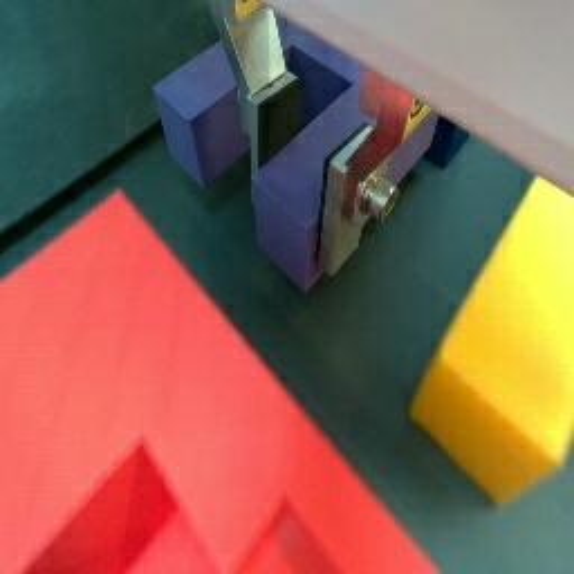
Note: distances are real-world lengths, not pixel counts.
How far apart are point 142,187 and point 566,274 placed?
0.203 m

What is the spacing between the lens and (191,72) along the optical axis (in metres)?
0.169

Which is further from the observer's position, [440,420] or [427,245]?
[427,245]

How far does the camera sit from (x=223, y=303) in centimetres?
16.5

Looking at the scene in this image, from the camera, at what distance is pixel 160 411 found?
8.5 centimetres

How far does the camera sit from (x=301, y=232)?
126 mm

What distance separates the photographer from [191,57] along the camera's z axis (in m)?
0.231

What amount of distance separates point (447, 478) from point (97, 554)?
0.114 metres

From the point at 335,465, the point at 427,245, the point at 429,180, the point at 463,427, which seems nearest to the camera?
the point at 335,465

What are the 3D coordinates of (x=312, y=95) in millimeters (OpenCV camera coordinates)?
(17, -76, 183)

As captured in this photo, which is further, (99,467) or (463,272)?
(463,272)

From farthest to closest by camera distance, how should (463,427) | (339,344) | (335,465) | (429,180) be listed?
(429,180) → (339,344) → (463,427) → (335,465)

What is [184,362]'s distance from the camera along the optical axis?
9.1 cm

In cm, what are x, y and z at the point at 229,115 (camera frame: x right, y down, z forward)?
(-2.4, -6.3, 16.8)

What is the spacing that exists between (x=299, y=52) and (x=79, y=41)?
0.127m

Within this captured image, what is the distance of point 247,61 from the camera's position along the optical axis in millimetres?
123

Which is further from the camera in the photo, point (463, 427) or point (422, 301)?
point (422, 301)

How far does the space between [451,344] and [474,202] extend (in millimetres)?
105

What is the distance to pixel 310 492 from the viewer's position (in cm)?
7.5

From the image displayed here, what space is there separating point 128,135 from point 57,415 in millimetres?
163

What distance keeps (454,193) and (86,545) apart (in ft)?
0.647

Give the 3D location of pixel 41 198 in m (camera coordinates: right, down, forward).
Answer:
(-0.131, -0.038, 0.192)

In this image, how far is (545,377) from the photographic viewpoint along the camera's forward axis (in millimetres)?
102
